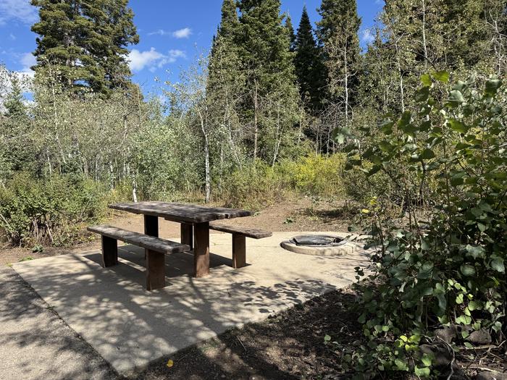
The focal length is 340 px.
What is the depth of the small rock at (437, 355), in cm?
175.2
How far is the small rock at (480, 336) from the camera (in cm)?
190.2
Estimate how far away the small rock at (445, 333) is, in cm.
188.9
